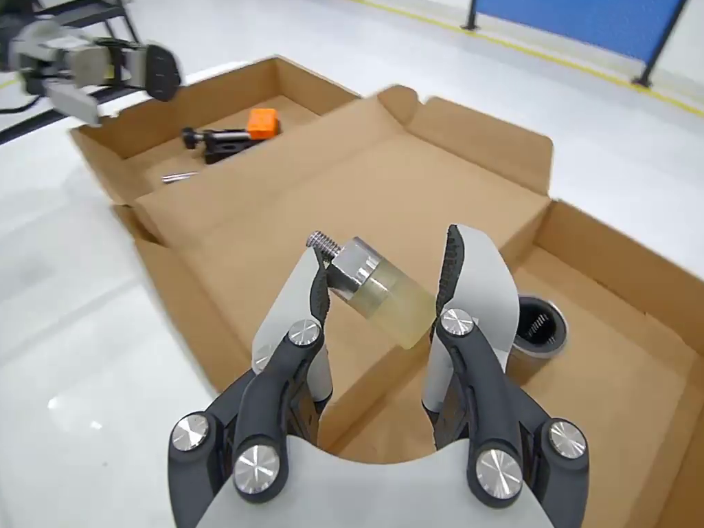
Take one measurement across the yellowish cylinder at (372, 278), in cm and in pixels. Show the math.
True size: about 2.2 cm
Edges: (350, 306), (387, 260)
Apparent size = sqrt((387 - 350)^2 + (306 - 260)^2) = 59 px
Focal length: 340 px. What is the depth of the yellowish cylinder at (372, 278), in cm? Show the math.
Distance from the camera = focal length * true size / apparent size = 340 * 2.2 / 59 = 12.7 cm
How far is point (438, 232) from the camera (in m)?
0.304
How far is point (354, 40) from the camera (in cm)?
261.6
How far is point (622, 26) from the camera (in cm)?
215.6
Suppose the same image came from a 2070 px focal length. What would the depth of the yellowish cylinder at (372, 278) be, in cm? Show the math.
Distance from the camera = focal length * true size / apparent size = 2070 * 2.2 / 59 = 77.2 cm
